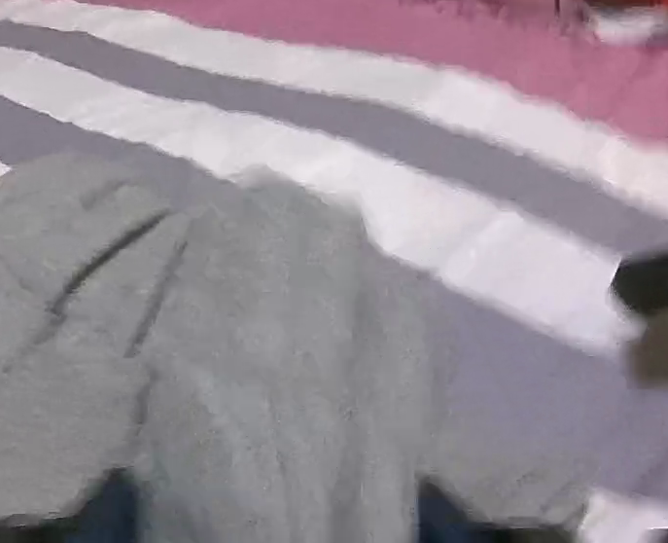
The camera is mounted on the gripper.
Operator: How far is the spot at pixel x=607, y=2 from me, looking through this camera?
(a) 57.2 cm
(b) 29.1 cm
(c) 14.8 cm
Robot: (a) 57.2 cm
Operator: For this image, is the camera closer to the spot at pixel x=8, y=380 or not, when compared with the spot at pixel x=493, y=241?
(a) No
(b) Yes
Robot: (b) Yes
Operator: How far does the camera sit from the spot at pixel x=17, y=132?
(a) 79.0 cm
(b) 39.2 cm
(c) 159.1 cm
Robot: (b) 39.2 cm
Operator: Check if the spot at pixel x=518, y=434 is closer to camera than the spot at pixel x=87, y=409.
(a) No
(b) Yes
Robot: (a) No
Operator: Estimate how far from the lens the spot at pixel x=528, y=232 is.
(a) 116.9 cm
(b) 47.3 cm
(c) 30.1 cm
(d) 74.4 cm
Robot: (c) 30.1 cm
